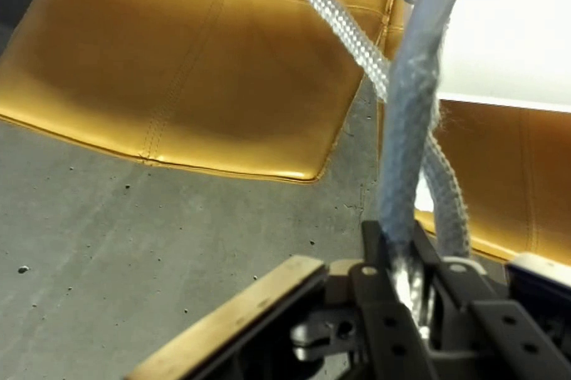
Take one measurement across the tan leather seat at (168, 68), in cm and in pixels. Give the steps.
Real span ≈ 37.1 cm
Edge pixels: (3, 53), (357, 86)
Span in pixels = sqrt((357 - 3)^2 + (86 - 53)^2) = 356 px
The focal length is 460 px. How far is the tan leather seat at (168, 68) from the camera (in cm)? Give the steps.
Distance = focal length * real span / span in pixels = 460 * 37.1 / 356 = 47.9 cm
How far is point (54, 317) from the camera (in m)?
0.46
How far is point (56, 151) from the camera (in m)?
0.58
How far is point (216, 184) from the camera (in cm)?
59.0
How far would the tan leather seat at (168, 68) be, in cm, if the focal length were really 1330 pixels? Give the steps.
Distance = focal length * real span / span in pixels = 1330 * 37.1 / 356 = 138.6 cm
